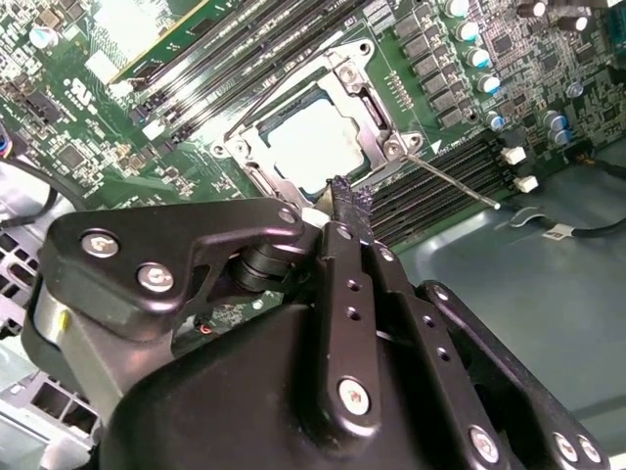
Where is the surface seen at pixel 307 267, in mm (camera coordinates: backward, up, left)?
(-113, -10, 1)

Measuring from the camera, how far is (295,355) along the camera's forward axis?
0.074 meters

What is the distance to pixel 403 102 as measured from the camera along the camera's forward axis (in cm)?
20.3

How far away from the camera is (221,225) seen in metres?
0.093

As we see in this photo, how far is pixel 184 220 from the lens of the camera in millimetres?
88

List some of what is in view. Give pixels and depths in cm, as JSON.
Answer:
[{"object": "cpu cover", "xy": [351, 87], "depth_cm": 19.8}, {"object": "thin lever rod", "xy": [452, 180], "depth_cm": 22.1}]

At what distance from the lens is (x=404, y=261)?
247 millimetres

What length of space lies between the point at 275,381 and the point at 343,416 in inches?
0.57

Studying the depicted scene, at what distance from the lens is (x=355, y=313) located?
84 millimetres

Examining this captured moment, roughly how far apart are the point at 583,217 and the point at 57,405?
1.026ft

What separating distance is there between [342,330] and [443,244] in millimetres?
184

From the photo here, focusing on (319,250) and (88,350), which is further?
(319,250)

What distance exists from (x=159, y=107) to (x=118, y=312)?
16.2 cm

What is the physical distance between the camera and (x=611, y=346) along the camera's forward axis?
14.3 cm

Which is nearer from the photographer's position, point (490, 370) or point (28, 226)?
point (490, 370)

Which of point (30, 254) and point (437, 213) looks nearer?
point (437, 213)

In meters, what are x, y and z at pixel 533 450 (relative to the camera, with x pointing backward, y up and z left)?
(-0.077, -0.044, -0.045)

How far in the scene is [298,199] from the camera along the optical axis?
0.743 ft
